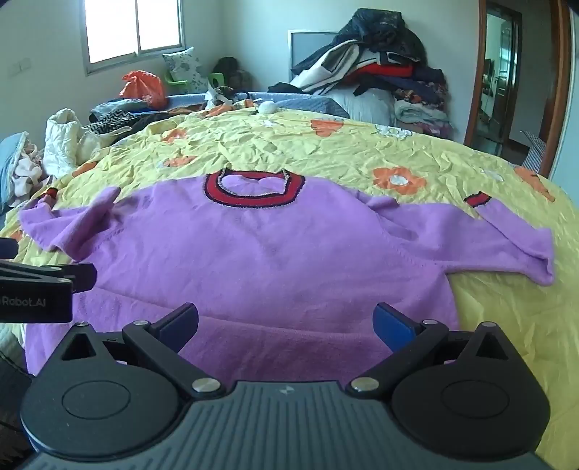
**Say the depth of point [227, 50].**
242.2 cm

**Say the depth of point [471, 189].**
37.1 cm

**Say the depth of point [150, 327].**
8.8 cm

**Say the depth of point [137, 94].**
130.8 cm

